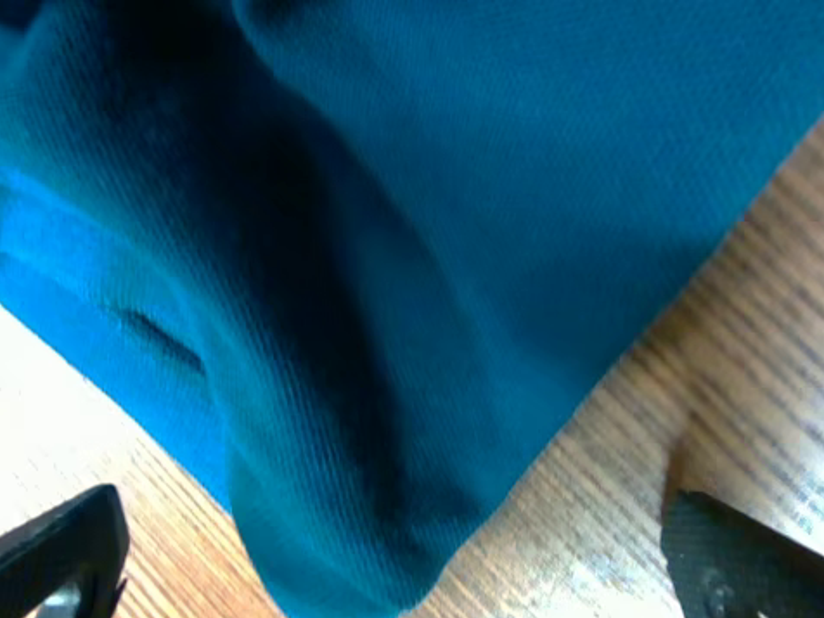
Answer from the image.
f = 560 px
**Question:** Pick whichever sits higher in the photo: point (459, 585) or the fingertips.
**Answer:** The fingertips

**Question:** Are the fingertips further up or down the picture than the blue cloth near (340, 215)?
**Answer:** Down

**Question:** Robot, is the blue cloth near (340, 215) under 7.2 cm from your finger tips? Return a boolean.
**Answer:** True

